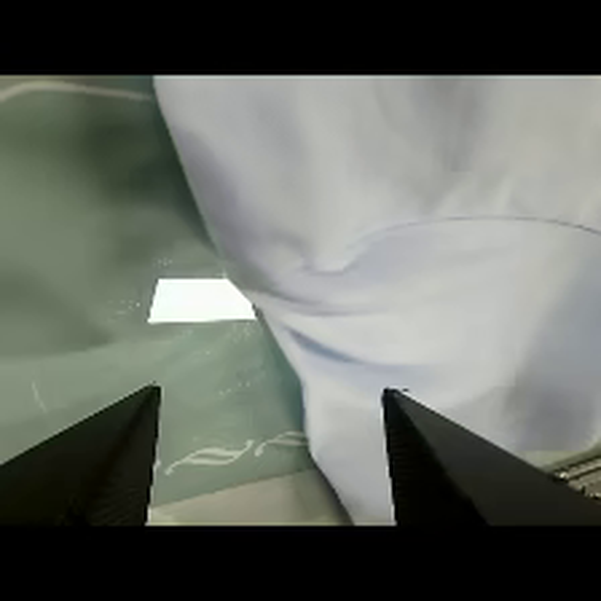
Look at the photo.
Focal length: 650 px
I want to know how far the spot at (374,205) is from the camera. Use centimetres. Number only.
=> 20.4
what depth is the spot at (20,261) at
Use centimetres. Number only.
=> 15.7
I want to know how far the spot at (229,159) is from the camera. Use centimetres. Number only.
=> 16.8
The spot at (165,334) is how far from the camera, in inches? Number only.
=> 7.5
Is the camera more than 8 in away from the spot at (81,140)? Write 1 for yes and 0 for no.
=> 0
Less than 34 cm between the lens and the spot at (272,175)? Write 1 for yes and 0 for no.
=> 1
